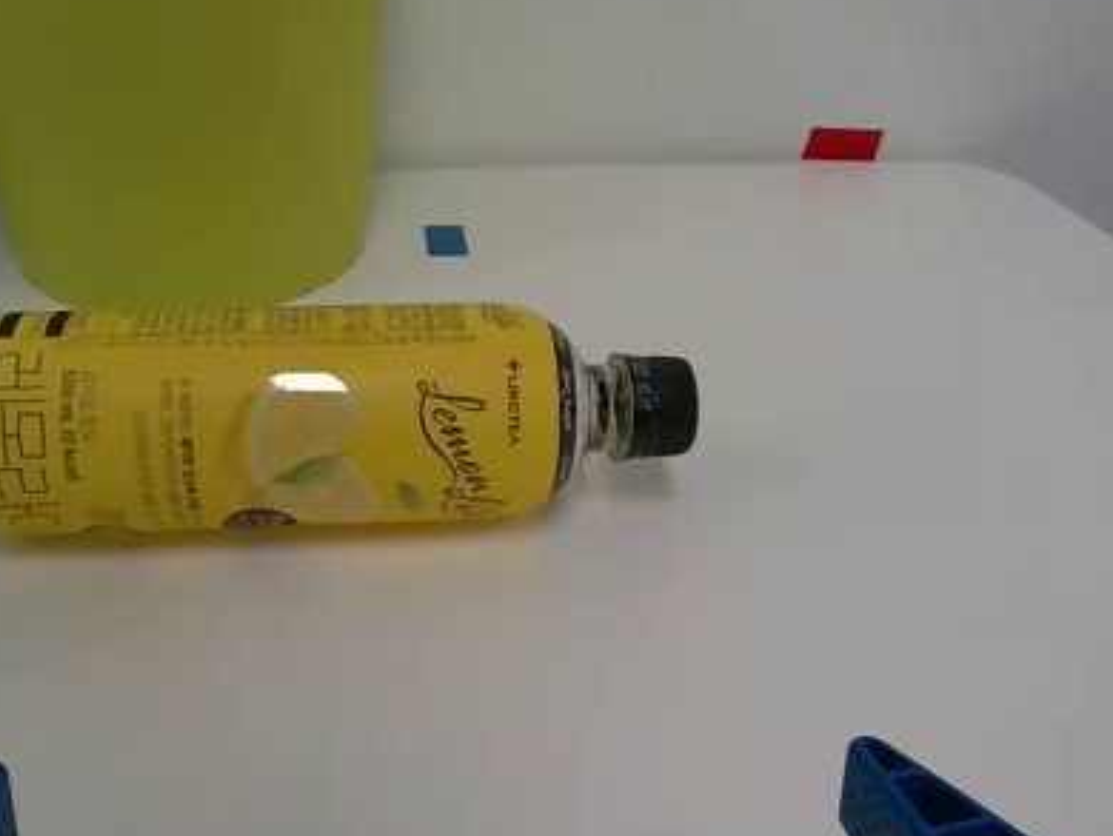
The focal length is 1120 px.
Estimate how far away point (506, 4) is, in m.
0.574
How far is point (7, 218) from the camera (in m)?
0.468
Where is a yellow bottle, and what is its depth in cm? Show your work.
Position in the image: (303, 415)
Endpoints: (324, 306), (328, 523)
Span in the image = √((328 − 324)² + (523 − 306)²) = 217 px
Actual span ≈ 6.1 cm
Depth = focal length × actual span ÷ span in the image = 1120 × 6.1 ÷ 217 = 31.5 cm
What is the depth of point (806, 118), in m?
0.626
